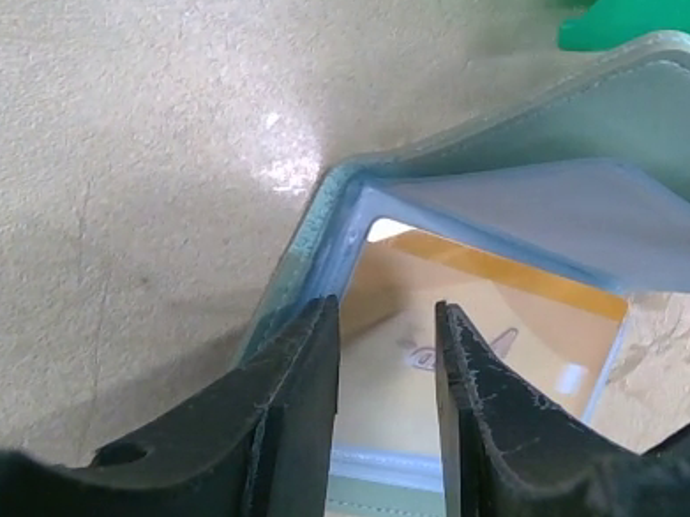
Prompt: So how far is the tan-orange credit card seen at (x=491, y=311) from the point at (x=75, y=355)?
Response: 9.8 cm

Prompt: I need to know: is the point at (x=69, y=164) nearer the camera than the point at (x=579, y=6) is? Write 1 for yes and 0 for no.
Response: 1

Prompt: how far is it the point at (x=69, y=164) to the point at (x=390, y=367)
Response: 8.7 cm

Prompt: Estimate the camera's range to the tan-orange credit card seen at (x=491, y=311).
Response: 17.8 cm

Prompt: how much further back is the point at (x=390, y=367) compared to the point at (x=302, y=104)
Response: 2.8 cm

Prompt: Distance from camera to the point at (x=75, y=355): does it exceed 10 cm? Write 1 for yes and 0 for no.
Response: 1

